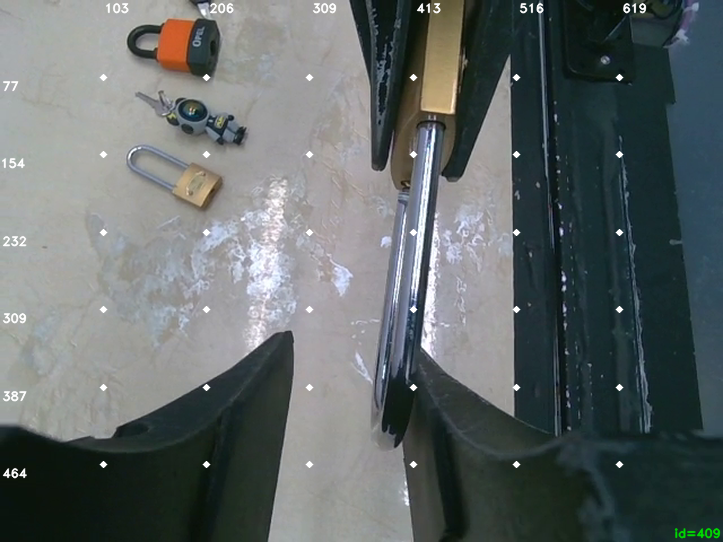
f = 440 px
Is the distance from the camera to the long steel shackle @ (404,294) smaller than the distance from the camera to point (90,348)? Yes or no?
Yes.
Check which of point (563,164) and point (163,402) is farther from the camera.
Farther: point (563,164)
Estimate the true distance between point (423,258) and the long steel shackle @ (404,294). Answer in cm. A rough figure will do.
Close to 1 centimeter.
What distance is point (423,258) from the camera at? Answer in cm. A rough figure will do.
Roughly 11 centimeters from the viewpoint.
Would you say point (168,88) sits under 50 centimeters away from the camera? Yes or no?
Yes.
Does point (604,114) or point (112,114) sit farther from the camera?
point (604,114)
